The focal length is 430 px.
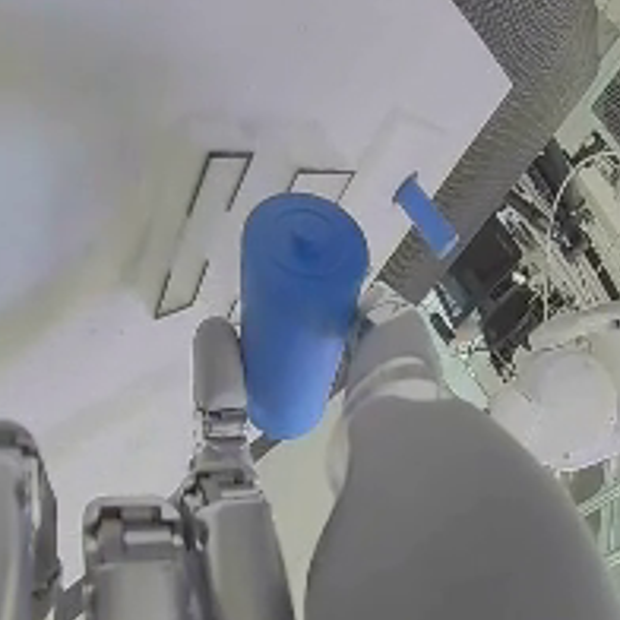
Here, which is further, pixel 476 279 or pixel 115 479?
pixel 476 279

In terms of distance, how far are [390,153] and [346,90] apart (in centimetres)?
7.2

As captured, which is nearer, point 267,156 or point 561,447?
point 267,156

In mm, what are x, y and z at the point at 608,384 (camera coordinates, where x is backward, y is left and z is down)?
(-314, -257, 37)

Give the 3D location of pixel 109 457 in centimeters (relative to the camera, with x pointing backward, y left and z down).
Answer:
(-21.1, 11.0, 6.0)

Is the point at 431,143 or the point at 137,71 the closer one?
the point at 137,71

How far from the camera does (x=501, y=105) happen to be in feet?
1.054

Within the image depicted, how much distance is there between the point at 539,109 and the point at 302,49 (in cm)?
38.6

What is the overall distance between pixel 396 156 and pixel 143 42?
0.556ft

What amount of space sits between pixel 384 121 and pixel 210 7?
11.9 cm

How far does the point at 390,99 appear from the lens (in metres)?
0.193

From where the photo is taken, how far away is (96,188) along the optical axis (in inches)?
4.23

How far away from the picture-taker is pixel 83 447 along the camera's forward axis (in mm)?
184

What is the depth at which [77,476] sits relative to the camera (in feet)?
0.641

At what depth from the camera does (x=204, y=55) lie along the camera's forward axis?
0.353 feet

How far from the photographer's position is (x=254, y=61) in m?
0.122

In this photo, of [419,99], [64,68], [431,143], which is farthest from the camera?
[431,143]

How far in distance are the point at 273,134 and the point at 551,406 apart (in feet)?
0.959

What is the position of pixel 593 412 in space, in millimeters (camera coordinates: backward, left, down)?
(-310, -239, 57)

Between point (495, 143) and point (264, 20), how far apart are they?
338 millimetres

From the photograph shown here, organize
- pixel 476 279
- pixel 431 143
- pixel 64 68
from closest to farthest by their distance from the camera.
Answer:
pixel 64 68 → pixel 431 143 → pixel 476 279

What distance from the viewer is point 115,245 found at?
0.413ft

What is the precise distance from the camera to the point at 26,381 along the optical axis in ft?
0.415
